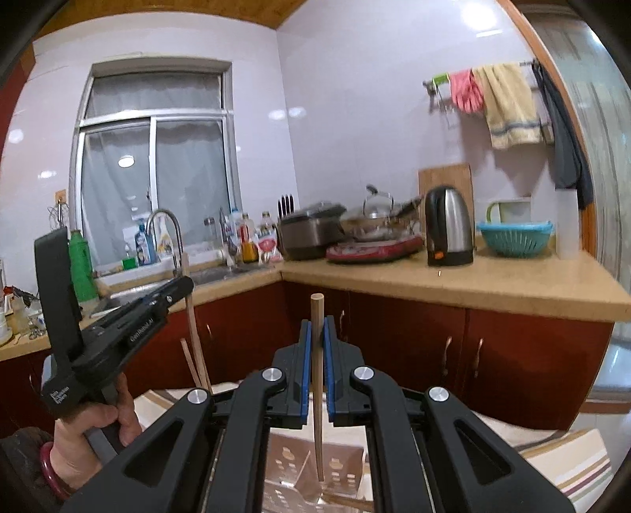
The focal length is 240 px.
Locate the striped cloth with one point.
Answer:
(568,461)

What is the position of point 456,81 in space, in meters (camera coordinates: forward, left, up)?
(0.627, -0.557, 0.736)

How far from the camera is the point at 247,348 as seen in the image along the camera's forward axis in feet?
2.905

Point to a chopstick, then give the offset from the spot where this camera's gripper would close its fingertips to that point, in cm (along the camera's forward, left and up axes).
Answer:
(194, 331), offset (10.1, 13.2, -3.3)

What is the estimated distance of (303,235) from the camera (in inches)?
41.22

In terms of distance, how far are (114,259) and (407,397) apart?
5.211ft

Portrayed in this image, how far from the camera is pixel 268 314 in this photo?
95.5cm

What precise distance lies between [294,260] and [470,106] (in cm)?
103.1

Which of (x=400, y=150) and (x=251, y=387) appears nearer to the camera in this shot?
(x=251, y=387)

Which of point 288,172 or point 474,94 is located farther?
point 288,172

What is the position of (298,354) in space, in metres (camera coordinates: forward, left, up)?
(0.095, 0.007, -0.036)

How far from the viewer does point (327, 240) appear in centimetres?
105.6

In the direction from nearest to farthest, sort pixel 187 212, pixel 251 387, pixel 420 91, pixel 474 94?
pixel 251 387
pixel 474 94
pixel 420 91
pixel 187 212

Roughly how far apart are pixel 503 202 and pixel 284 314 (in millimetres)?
947

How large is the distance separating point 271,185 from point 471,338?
1.495 metres

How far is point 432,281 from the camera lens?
0.527m

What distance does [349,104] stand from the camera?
1.180 m

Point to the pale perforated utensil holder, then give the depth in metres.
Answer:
(347, 465), 0.189 metres

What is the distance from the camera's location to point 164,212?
3.245ft

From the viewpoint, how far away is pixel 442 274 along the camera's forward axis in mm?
563
